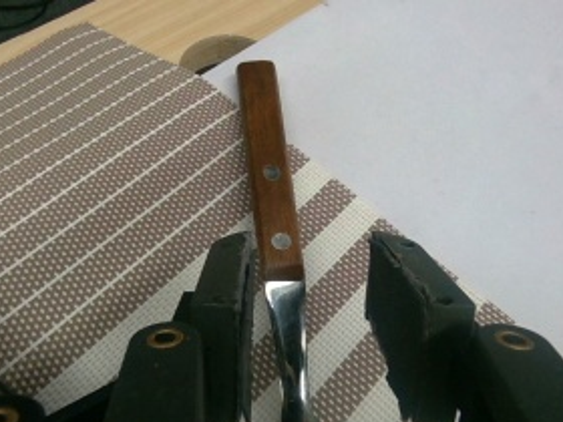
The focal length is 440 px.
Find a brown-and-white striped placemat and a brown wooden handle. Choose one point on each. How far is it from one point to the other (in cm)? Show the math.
Brown-and-white striped placemat: pixel (47, 191), depth ≈ 15.1 cm
Brown wooden handle: pixel (274, 212), depth ≈ 14.1 cm
Gap across the image ≈ 7.9 cm
Depth gap = 15.1 - 14.1 = 1.0 cm
Distance = sqrt(gap across the image^2 + depth gap^2) = sqrt(7.9^2 + 1.0^2) = 8.0 cm
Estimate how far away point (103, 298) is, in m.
0.136
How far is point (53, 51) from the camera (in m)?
0.203
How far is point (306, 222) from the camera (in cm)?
15.6
